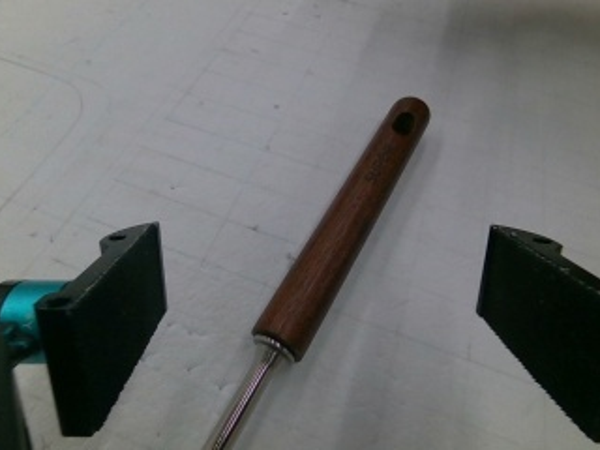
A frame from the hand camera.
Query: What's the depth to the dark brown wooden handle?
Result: 11.9 centimeters
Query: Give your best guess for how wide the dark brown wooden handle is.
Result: 1.7 centimeters
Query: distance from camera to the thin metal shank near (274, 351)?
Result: 12.8 centimeters
